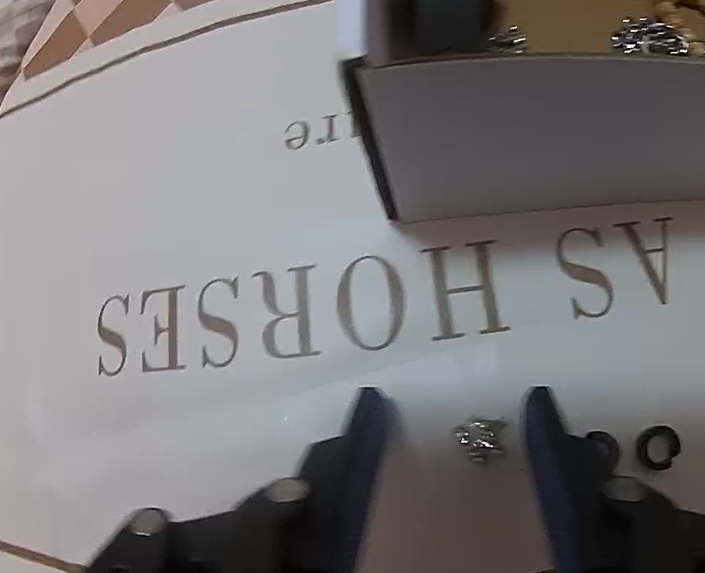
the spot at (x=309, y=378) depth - 13.8 centimetres
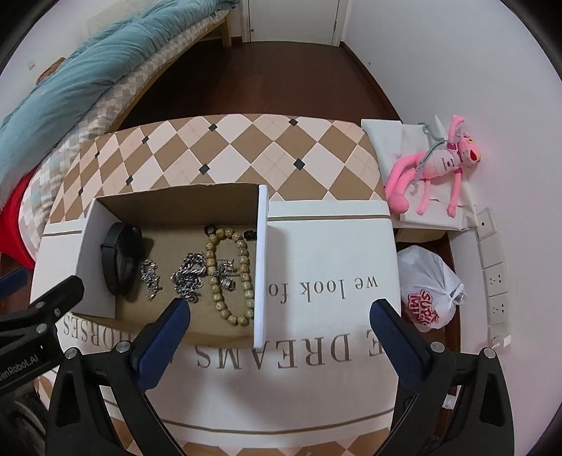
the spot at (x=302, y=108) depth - 98.4 centimetres
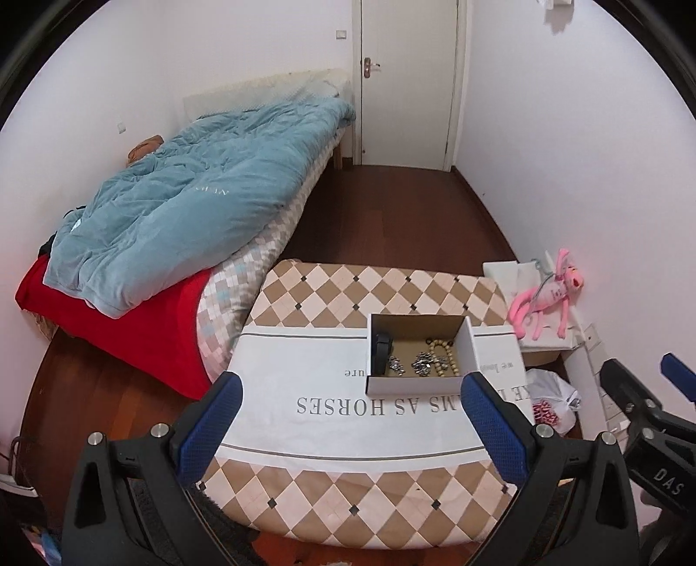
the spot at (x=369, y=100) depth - 182.1 centimetres
